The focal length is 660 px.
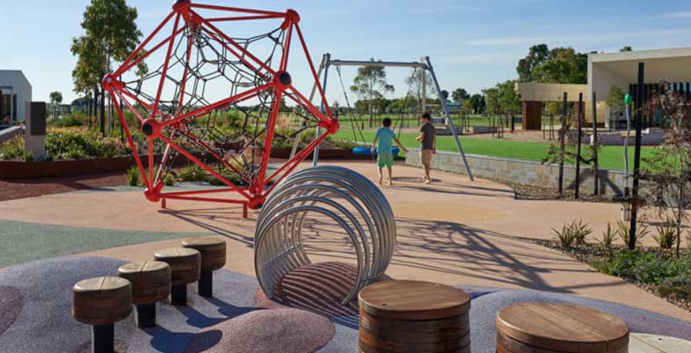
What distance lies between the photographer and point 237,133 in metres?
13.6

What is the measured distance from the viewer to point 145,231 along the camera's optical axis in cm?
995

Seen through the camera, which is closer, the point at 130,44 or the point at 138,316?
the point at 138,316

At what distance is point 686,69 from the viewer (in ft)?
153

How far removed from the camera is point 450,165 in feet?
66.7

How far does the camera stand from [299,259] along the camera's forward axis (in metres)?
7.44

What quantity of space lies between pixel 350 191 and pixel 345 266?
5.02 ft

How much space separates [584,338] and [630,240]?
5513 mm

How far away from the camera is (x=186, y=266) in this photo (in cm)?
612

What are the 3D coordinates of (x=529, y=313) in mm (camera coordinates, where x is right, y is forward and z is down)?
(1071, 3889, 802)

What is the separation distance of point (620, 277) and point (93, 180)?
13293 millimetres

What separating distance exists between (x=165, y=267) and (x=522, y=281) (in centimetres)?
388

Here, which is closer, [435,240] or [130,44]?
[435,240]

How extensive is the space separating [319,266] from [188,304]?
1.68m

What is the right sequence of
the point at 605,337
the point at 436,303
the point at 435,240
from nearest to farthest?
the point at 605,337 → the point at 436,303 → the point at 435,240

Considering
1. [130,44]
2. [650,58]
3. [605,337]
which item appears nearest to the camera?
[605,337]

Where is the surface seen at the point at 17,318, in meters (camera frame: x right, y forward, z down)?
(-2.76, 5.49, 1.19)

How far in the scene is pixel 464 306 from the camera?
4155 mm

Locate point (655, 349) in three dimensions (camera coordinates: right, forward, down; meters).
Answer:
(2.08, 4.49, 1.16)

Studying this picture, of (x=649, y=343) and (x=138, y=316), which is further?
(x=138, y=316)

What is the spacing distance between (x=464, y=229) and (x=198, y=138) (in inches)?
234

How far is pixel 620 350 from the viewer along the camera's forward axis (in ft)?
11.5

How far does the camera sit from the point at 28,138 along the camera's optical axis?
57.1ft
